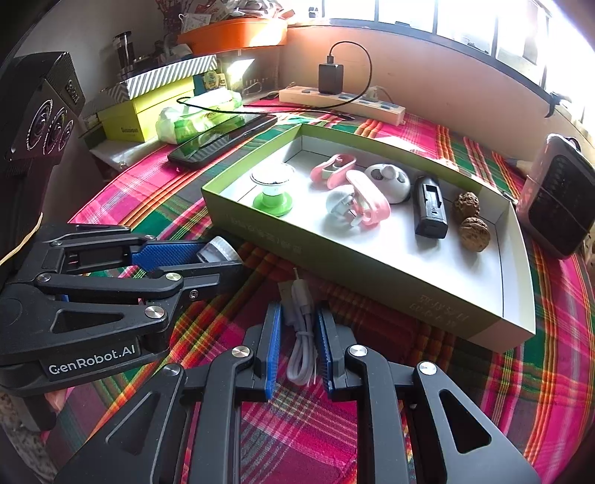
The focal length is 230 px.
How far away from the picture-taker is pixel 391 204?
0.612 ft

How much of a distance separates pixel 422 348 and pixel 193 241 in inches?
6.12

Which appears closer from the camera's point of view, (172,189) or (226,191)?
(226,191)

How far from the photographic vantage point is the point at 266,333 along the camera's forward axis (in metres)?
0.09

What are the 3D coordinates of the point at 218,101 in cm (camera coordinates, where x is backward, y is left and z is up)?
(-30.0, 12.4, 24.0)

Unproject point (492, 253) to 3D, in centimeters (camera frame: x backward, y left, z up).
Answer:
(-15.0, -17.7, -0.3)

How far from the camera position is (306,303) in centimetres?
11.7

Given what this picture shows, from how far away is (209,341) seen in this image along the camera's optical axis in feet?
0.39

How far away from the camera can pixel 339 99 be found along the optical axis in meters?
0.35

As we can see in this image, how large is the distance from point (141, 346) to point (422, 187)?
0.22 m

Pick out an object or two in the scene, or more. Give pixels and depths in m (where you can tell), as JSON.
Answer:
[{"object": "coiled white cable", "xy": [302, 335]}, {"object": "box", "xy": [320, 257], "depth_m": 0.128}]

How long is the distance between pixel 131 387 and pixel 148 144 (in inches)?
15.46

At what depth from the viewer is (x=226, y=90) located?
31.1cm

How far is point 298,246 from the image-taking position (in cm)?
13.1

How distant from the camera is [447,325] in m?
0.11

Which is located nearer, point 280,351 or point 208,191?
point 280,351

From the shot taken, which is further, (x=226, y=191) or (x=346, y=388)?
(x=226, y=191)

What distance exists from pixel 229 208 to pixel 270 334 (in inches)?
3.42
